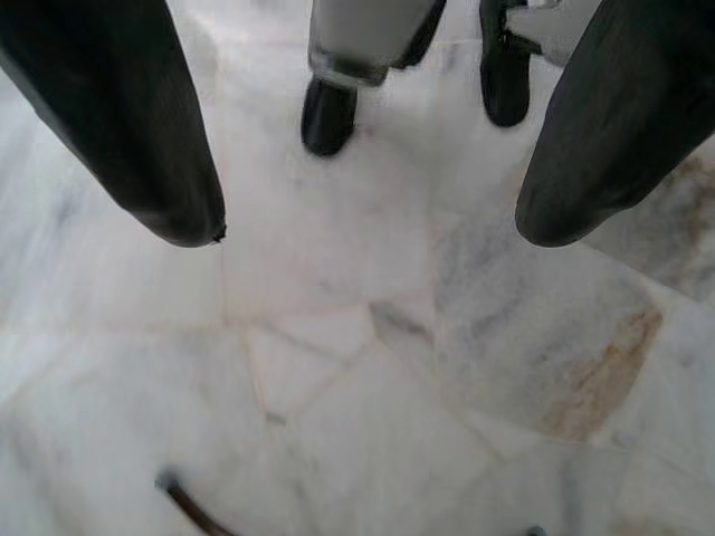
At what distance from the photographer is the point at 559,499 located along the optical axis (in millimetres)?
809

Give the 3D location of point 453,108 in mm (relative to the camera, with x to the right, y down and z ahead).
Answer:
(138, -246, 645)

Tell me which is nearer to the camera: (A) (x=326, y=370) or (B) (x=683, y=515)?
(A) (x=326, y=370)

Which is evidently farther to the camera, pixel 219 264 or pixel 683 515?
pixel 683 515

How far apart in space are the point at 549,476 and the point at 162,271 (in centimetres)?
73.6

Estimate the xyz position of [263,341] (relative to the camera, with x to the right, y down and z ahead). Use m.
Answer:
(-0.141, 0.094, 0.660)

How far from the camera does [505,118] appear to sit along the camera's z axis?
0.65 metres

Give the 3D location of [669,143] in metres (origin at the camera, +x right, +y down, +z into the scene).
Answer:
(0.048, -0.021, 0.067)

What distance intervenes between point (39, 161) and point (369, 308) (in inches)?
19.45

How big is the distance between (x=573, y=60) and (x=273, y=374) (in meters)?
0.64

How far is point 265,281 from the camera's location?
2.133 feet

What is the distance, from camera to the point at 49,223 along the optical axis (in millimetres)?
601

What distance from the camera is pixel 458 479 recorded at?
2.481ft

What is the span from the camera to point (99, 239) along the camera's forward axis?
612mm

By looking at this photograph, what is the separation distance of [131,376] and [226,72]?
1.477 ft

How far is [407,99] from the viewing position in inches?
25.01

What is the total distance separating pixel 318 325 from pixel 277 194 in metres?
0.20

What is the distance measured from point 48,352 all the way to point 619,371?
2.965ft

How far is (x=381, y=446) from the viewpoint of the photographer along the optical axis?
0.71 metres

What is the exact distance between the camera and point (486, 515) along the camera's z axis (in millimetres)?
790
